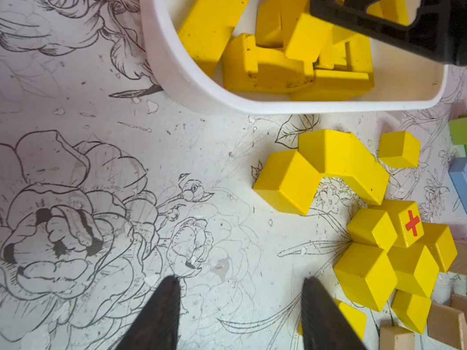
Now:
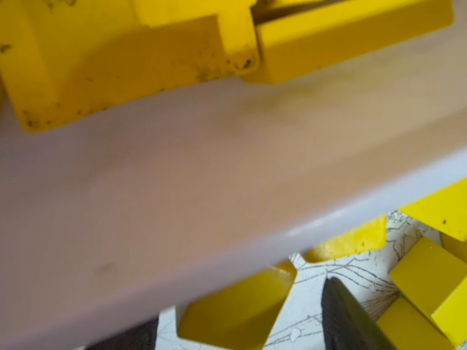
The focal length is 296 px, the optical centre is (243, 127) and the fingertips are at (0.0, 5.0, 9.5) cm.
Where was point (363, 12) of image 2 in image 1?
[344, 76]
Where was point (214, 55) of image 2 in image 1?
[297, 77]
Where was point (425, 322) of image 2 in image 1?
[367, 246]
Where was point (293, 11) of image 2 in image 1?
[321, 70]
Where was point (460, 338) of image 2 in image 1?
[385, 248]
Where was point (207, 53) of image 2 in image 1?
[293, 76]
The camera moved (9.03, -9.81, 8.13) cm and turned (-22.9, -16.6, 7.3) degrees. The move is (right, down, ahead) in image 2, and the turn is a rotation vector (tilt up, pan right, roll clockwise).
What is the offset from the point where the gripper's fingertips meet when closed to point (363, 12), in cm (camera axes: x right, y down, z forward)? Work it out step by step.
Same point in image 1: (344, 76)
Lens distortion: small
Without the rotation = (344, 76) rotated by (22.9, 16.6, -7.3) degrees = (469, -113)
Shift in y = -113 - 12 = -125 px
Pixels from centre = -113 - 127 = -240 px
Depth = (focal length · move down - pixels from centre · move ahead) / shift = (296 · (-9.81) - (-240) · 8.13) / (-125) = (-2903.76 - (-1951.2)) / (-125) = -952.56 / (-125) = 7.6 cm
Right of the camera ≈ 3.1 cm
Down from the camera ≈ -2.8 cm
Offset = (right, down, depth) - fingertips = (3.1, -2.8, 7.6) - (0.0, 5.0, 9.5) = (3.1, -7.8, -1.9) cm
Would the fingertips close on that exact spot? no
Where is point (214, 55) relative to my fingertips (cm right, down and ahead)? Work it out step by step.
Same point in image 1: (297, 77)
Lens distortion: small
Without the rotation = (297, 77) rotated by (22.9, 16.6, -7.3) degrees = (396, -93)
Shift in x = 396 - 214 = 182 px
Pixels from centre = 396 - 243 = 153 px
Depth = (focal length · move right - pixels from centre · move ahead) / shift = (296 · 9.03 - 153 · 8.13) / 182 = (2672.88 - 1243.89) / 182 = 1428.99 / 182 = 7.9 cm
Right of the camera = (x - centre x) · depth / focal length = (214 - 243) · 7.9 / 296 = -0.8 cm
Down from the camera = (y - centre y) · depth / focal length = (55 - 127) · 7.9 / 296 = -1.9 cm
Offset = (right, down, depth) - fingertips = (-0.8, -1.9, 7.9) - (0.0, 5.0, 9.5) = (-0.8, -6.9, -1.6) cm
Would the fingertips close on that exact spot? no
